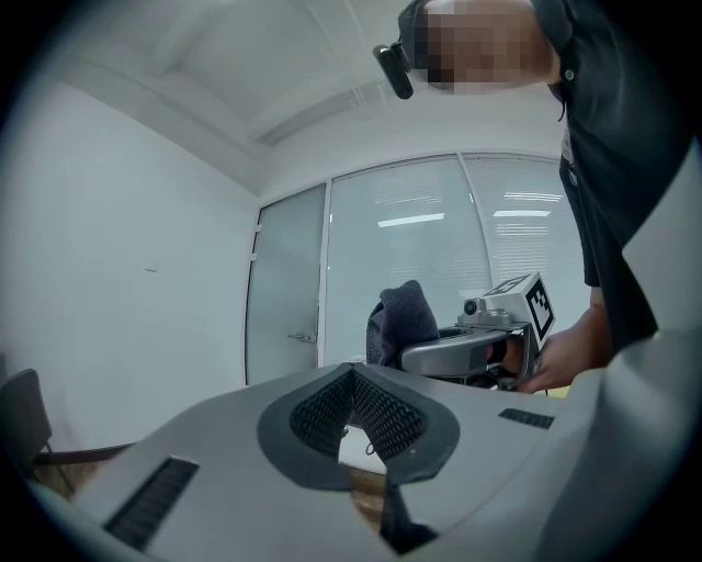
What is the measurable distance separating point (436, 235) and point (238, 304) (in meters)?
1.766

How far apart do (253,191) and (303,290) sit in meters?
1.410

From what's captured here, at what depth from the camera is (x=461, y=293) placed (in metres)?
0.835

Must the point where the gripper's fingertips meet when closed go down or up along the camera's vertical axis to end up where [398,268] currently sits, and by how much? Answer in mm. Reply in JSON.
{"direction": "up", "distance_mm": 138}

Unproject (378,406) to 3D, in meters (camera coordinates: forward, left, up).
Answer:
(0.074, -0.015, -0.065)

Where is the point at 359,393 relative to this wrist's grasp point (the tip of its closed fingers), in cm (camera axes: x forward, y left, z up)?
(-1.8, 0.3, -1.7)

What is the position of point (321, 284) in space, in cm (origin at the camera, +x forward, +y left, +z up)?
(118.2, 20.7, -2.1)

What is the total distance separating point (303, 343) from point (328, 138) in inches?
79.15

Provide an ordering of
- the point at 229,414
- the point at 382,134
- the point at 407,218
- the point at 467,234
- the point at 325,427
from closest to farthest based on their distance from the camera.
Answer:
the point at 229,414, the point at 325,427, the point at 467,234, the point at 407,218, the point at 382,134

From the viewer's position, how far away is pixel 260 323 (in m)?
1.383

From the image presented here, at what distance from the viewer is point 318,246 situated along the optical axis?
1.253 m

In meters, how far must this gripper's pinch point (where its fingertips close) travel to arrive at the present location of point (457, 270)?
0.975

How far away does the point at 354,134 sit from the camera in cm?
131.3

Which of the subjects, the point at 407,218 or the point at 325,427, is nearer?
the point at 325,427

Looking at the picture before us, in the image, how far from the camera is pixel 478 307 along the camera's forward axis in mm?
168

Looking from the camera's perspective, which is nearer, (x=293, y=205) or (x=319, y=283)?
(x=319, y=283)

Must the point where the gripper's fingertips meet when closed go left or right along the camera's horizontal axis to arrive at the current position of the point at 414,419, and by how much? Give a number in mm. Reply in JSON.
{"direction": "right", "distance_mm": 17}

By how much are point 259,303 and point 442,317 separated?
1487 millimetres

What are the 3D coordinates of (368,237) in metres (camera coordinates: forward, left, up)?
(1.114, -0.120, 0.306)

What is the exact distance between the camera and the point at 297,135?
66.06 inches

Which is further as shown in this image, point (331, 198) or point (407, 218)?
point (331, 198)

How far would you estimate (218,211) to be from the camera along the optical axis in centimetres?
123.0

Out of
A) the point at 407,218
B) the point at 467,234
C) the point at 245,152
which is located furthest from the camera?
the point at 245,152

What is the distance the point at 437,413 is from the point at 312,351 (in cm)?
121.3

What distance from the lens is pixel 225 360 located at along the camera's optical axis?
1225mm

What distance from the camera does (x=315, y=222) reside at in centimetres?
130.9

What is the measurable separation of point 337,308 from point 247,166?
76.66 inches
